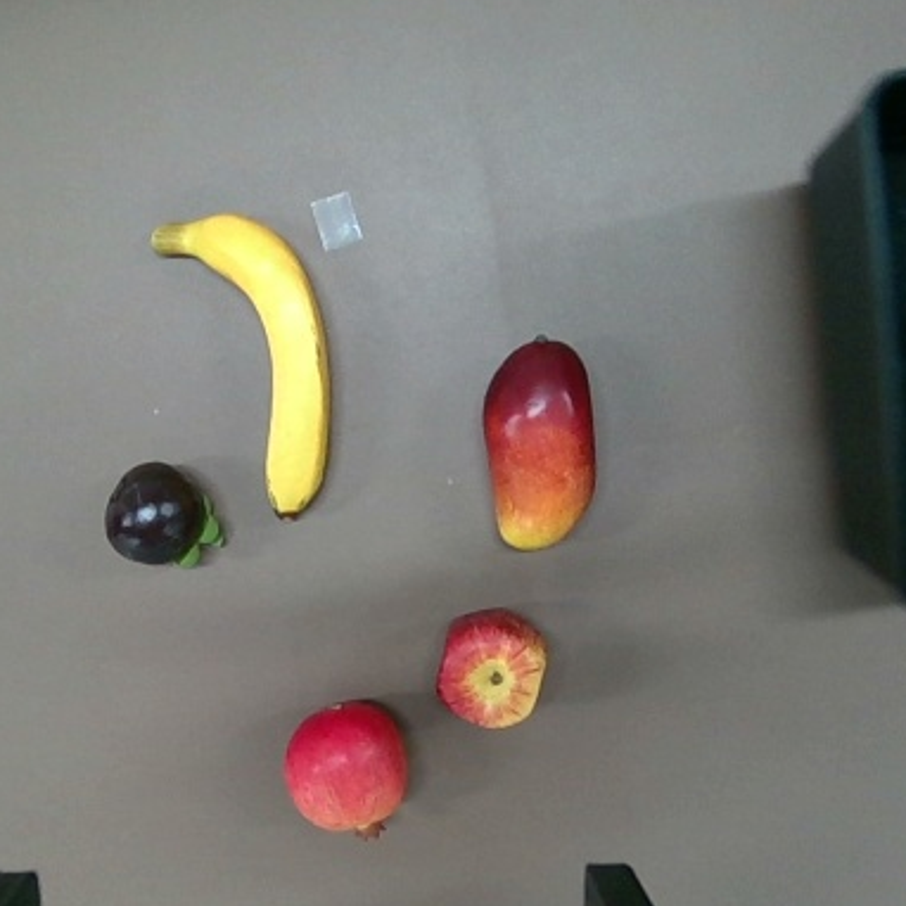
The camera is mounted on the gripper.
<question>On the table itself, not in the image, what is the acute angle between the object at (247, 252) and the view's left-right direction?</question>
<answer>65 degrees</answer>
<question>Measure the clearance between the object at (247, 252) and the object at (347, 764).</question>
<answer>11.8 cm</answer>
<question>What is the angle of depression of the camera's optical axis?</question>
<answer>84 degrees</answer>
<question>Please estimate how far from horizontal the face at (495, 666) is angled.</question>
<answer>15 degrees</answer>
